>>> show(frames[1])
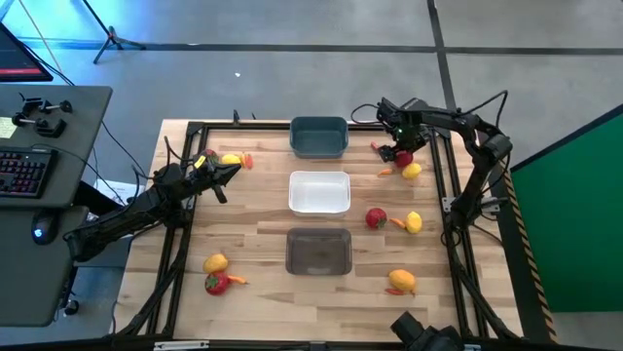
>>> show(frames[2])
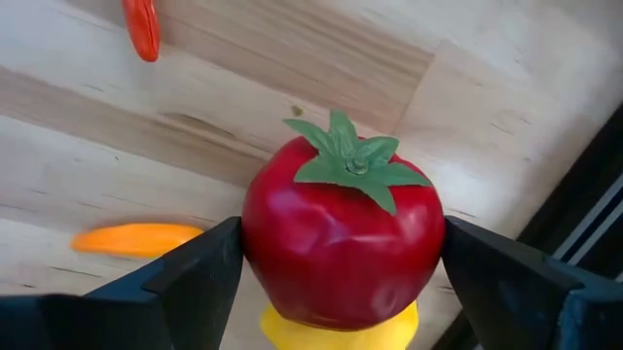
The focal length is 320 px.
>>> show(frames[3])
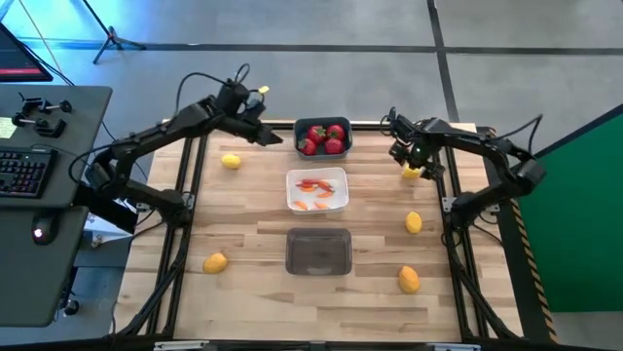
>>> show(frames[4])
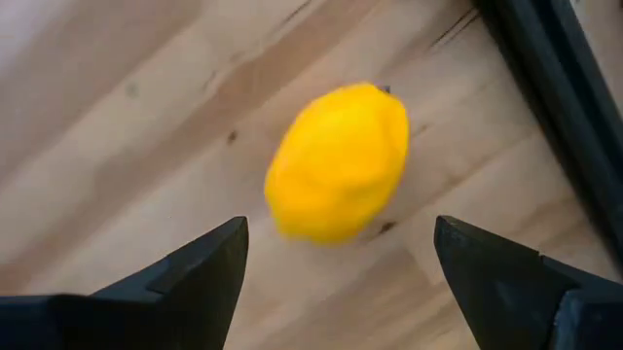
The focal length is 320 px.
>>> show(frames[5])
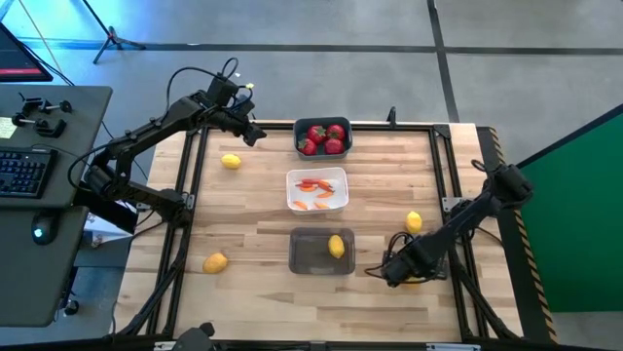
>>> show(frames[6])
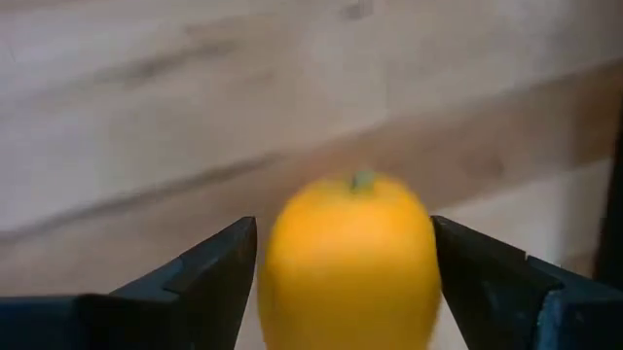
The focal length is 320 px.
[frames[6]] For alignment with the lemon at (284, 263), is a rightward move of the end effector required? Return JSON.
{"answer": false}
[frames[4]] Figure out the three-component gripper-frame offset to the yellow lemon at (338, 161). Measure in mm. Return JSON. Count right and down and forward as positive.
{"right_mm": -3, "down_mm": -20, "forward_mm": 13}
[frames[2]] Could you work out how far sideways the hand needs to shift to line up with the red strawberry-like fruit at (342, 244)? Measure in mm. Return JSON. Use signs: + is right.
{"right_mm": -3}
